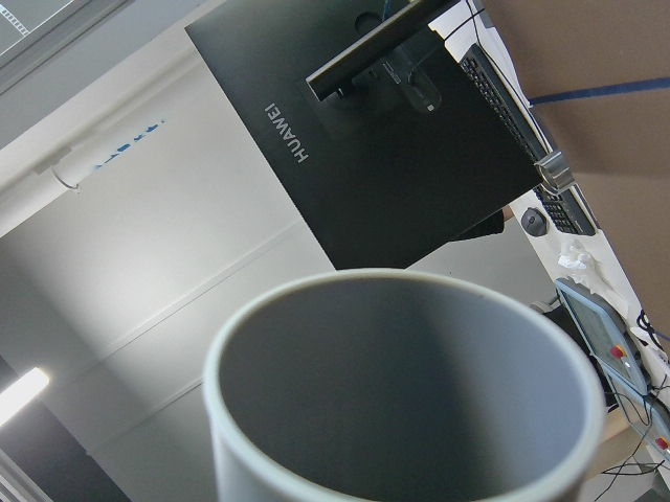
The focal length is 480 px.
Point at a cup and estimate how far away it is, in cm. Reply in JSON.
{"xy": [373, 384], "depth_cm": 14.7}
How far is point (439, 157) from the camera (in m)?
0.698
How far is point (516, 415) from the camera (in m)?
0.129
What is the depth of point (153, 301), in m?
2.754
